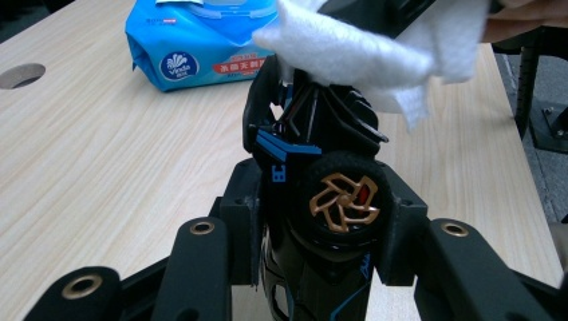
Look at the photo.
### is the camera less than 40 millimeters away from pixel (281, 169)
Nope.

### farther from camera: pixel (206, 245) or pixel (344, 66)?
pixel (344, 66)

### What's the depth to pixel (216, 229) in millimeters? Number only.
69

